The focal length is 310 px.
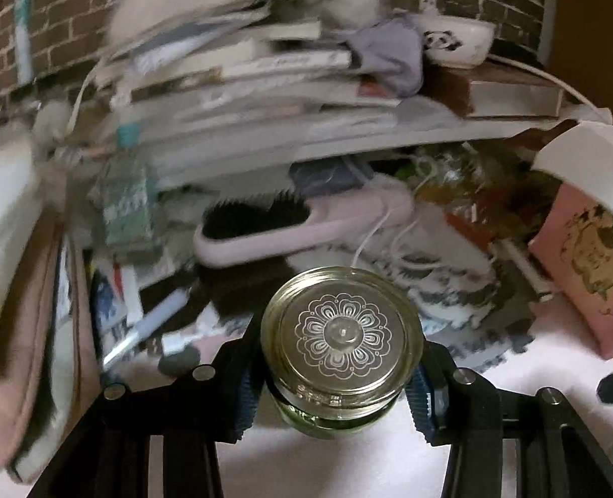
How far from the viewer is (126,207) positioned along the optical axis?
0.218m

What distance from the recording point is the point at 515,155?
1.125 ft

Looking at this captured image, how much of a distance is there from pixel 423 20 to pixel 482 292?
0.965 ft

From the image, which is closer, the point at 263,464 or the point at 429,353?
the point at 429,353

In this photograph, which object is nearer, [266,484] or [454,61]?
[266,484]

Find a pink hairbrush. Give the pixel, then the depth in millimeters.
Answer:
[299, 222], 239 millimeters

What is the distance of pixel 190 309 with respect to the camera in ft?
0.670

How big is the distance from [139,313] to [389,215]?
8.55 inches

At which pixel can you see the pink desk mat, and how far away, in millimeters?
[330, 488], 122 millimeters

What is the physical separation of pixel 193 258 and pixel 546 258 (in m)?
0.321

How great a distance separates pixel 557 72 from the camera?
1.508 ft

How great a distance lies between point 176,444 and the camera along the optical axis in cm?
5.4

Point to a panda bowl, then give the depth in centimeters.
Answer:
(461, 38), 24.7 centimeters

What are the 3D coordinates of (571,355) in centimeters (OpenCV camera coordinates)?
(20.1, 8.6, 16.2)

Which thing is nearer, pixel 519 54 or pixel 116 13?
pixel 116 13

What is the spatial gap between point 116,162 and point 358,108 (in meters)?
0.220

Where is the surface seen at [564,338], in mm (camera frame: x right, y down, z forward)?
(204, 75, 175)

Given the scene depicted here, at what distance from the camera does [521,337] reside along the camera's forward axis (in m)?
0.183

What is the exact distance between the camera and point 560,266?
0.209m

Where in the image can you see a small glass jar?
[340, 347]

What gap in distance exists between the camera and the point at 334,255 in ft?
0.825
